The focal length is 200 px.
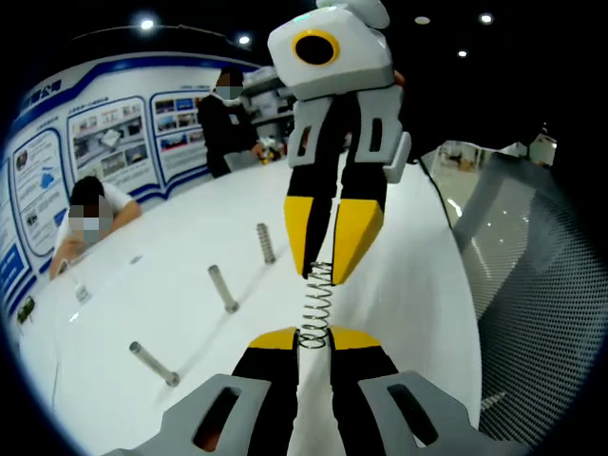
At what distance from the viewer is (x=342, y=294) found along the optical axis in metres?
0.210

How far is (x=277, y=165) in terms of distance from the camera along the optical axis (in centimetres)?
120.4

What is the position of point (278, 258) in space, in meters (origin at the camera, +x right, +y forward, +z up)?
(-0.042, 0.286, -0.037)

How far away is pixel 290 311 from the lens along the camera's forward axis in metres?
0.197

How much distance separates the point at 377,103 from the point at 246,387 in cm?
15.8

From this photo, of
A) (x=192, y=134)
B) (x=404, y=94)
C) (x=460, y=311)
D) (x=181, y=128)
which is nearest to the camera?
(x=404, y=94)

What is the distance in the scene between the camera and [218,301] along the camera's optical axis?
217 mm

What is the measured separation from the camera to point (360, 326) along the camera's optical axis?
0.551 feet

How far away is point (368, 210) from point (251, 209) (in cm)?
44.3

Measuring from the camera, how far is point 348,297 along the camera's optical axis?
0.665 feet

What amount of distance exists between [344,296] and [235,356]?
127 mm

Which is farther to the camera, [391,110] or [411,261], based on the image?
[411,261]

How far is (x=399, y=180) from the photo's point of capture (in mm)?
104

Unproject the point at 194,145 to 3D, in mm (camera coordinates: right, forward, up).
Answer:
(-1401, 2028, 1075)

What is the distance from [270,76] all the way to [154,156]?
169.4cm

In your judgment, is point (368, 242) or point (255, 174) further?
point (255, 174)

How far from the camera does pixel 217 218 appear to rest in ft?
1.562

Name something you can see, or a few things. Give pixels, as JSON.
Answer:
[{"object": "mesh chair", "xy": [532, 267]}]
